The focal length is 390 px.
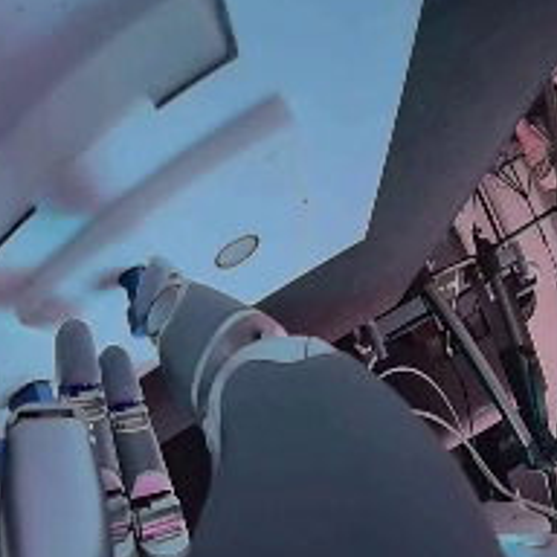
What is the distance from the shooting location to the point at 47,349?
0.513 feet

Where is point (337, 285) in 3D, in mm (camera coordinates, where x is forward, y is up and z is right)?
(366, -4, 55)

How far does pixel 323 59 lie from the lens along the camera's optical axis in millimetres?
119

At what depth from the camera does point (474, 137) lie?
9.22 inches

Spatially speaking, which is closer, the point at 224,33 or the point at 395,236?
the point at 224,33

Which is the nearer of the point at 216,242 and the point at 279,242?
the point at 216,242

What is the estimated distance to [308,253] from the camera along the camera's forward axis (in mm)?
253

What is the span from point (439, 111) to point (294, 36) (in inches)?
4.35

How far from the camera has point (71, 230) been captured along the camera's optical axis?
0.378 feet

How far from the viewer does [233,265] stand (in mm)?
193

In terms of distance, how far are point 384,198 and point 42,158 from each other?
0.21 metres

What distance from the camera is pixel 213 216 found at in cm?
14.7

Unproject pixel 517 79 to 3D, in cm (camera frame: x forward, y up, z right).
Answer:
(19.2, 9.4, 12.9)

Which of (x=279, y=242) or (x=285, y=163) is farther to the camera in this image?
(x=279, y=242)

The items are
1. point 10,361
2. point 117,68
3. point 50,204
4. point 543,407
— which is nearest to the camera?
point 117,68

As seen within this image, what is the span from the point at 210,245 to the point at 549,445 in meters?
0.74

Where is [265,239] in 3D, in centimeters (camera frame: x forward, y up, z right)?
(19.3, 1.5, -0.6)

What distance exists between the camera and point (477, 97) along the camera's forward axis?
19.1 cm

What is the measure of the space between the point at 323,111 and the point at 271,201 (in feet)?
0.12

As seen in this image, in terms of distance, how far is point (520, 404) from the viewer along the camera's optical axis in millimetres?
668

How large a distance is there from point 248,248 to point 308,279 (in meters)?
0.13

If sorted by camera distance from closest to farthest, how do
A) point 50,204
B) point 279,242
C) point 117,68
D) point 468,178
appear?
point 117,68
point 50,204
point 279,242
point 468,178

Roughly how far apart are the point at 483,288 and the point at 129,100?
0.86m
